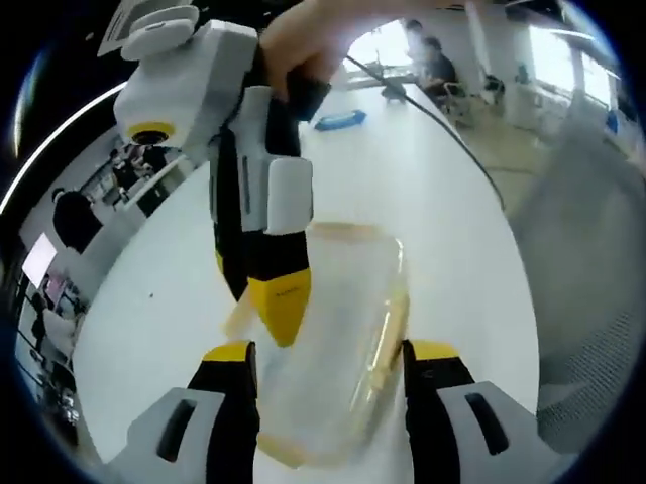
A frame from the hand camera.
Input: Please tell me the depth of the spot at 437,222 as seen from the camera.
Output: 0.250 m
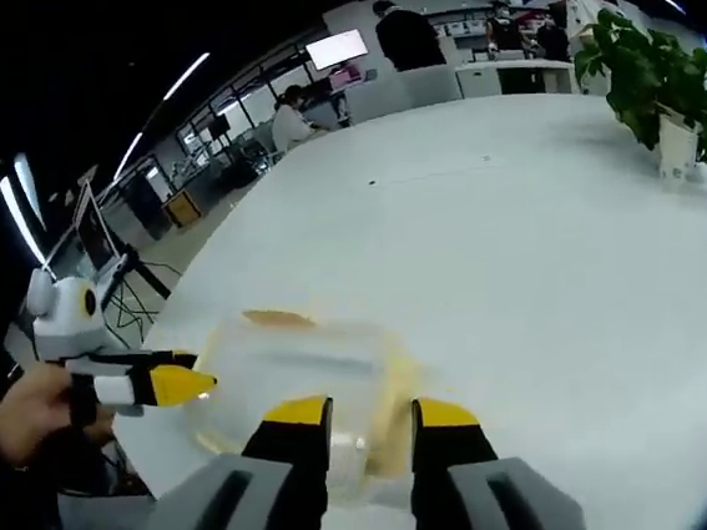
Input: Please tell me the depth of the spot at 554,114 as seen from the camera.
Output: 0.405 m
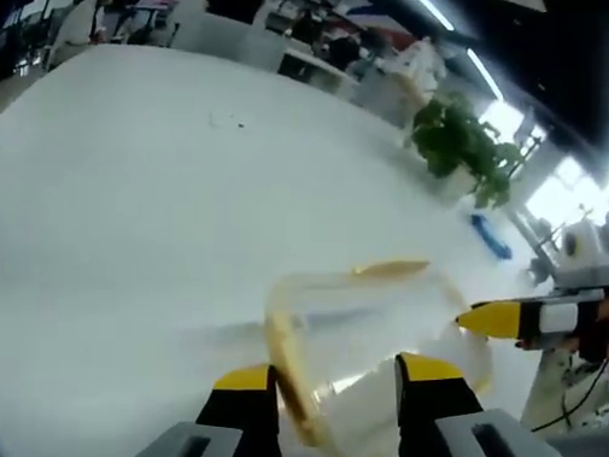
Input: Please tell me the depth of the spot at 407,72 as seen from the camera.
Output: 1.130 m
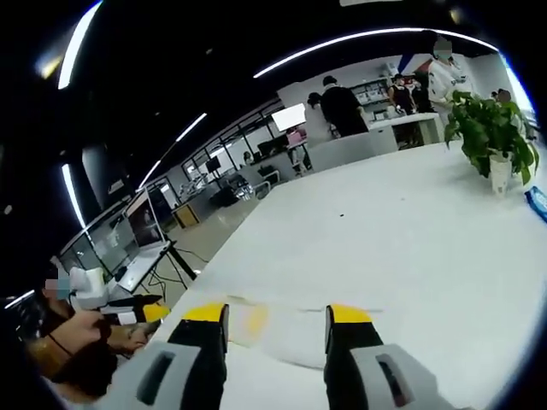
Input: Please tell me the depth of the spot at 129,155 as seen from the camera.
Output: 3.094 m
